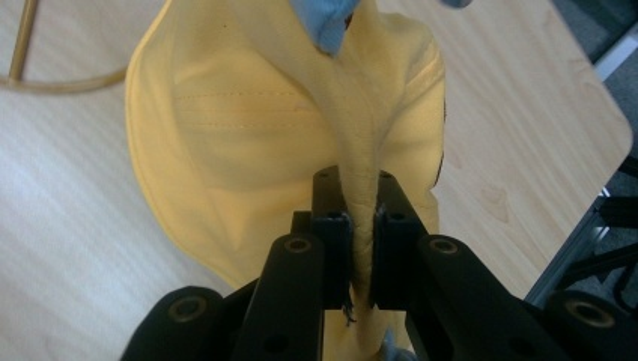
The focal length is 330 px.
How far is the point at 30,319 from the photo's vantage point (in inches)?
7.20

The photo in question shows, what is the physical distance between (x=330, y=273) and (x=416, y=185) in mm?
78

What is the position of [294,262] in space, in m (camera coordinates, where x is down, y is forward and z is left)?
(0.017, 0.067, 0.005)

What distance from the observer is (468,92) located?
0.926ft

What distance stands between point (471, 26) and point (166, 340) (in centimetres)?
32.7

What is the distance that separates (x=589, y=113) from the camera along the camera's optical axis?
0.325 m

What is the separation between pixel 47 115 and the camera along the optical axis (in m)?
0.190

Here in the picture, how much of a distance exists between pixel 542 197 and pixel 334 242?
0.301m

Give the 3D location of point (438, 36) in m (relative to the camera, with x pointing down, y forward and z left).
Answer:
(-0.122, 0.276, -0.102)

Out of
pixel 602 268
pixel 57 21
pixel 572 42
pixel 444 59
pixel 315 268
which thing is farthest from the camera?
pixel 602 268

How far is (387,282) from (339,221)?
20 mm

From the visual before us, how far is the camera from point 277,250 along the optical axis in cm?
7.1

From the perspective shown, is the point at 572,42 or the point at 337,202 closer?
the point at 337,202

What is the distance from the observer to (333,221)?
79 mm

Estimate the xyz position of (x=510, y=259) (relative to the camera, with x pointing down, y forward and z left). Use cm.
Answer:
(7.0, 28.7, -17.0)

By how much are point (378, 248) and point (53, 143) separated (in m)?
0.206

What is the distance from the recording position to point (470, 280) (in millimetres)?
61

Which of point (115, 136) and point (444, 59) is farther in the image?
point (444, 59)

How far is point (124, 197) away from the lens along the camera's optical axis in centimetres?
20.0

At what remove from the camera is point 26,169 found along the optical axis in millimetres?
186

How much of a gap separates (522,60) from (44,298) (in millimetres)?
407

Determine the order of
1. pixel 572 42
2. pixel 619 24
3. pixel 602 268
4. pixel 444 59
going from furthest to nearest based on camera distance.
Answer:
pixel 619 24, pixel 602 268, pixel 572 42, pixel 444 59

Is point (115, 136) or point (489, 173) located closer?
point (115, 136)
